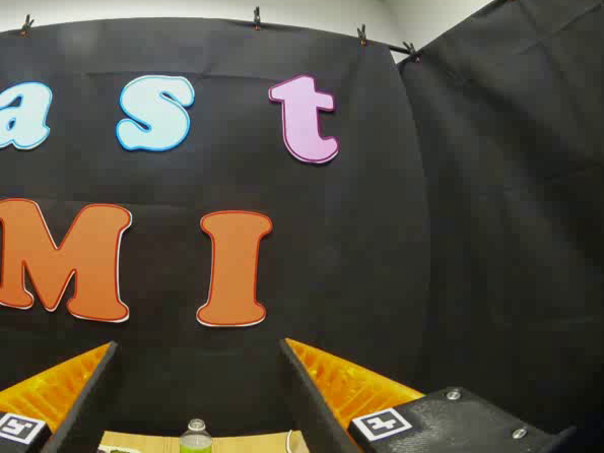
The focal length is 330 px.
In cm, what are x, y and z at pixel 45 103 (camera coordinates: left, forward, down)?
(63.0, 57.4, -36.0)

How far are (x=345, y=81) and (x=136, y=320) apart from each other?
974 millimetres

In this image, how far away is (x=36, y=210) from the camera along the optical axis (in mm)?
552

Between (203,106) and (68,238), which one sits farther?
(203,106)

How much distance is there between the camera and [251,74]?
83.1 centimetres

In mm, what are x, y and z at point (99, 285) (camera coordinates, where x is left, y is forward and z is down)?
(437, 611, 163)

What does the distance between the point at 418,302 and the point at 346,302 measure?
245 millimetres

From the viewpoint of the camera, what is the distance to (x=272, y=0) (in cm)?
155.5

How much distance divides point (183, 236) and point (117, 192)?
0.642 feet

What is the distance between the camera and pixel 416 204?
93.6 centimetres

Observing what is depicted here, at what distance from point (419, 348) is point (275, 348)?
1.471ft

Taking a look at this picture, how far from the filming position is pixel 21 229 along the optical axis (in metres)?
0.53

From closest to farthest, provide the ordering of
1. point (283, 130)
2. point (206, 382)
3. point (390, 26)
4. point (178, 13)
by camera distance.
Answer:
1. point (206, 382)
2. point (283, 130)
3. point (178, 13)
4. point (390, 26)

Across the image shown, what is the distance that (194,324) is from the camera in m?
0.68

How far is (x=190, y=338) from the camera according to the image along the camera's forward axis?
2.210 ft

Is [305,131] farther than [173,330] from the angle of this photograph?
Yes

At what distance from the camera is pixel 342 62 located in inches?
37.94
